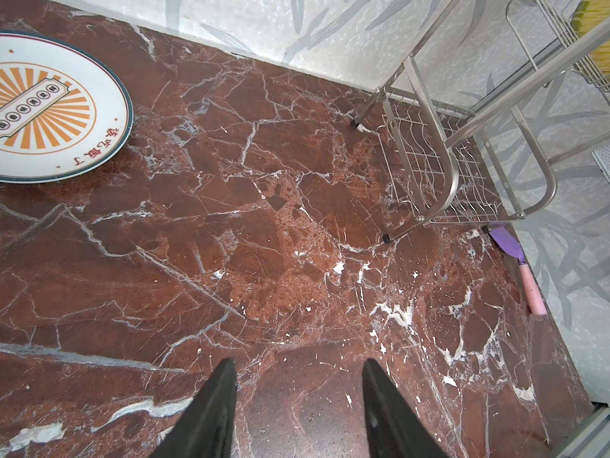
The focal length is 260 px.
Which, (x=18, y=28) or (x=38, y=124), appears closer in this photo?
(x=38, y=124)

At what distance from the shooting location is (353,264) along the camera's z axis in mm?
400

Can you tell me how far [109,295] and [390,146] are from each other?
0.532 m

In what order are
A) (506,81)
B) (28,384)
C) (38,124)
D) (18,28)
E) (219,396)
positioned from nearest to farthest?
(219,396) < (28,384) < (38,124) < (18,28) < (506,81)

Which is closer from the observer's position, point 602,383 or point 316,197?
point 316,197

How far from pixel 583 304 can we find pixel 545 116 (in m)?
0.434

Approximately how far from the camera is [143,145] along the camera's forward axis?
322mm

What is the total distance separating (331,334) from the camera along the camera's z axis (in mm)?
345

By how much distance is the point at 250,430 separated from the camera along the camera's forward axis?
0.269 meters

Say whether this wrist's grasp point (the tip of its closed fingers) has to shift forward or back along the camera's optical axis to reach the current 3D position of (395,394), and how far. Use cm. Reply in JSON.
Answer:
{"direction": "back", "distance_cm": 1.9}

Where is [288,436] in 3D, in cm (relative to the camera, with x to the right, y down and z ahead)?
(-1.9, 21.2, 28.2)

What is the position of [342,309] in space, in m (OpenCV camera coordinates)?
(0.054, 0.106, 0.366)

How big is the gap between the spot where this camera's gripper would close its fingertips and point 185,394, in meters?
0.224

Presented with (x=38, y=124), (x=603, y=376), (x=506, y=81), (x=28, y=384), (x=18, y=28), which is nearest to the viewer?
(x=28, y=384)

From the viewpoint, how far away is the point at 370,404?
83 millimetres

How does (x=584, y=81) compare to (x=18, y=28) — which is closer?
(x=18, y=28)

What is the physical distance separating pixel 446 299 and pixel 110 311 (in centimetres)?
49.7

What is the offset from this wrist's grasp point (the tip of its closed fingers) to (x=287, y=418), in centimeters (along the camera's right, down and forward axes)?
(-1.8, 14.7, 19.4)

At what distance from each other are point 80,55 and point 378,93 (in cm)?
42.7

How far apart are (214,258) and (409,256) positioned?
0.333 m

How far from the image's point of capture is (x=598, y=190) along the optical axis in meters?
0.575

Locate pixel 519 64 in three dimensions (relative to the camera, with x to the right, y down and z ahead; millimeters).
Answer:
(553, -396, 663)

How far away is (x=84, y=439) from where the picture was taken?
215mm

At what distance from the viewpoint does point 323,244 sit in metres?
0.390

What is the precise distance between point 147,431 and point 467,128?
1.494ft

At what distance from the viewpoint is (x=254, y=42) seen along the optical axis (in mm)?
474

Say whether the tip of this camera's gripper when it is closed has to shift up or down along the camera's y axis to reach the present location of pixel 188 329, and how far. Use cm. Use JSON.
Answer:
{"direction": "down", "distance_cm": 5.0}
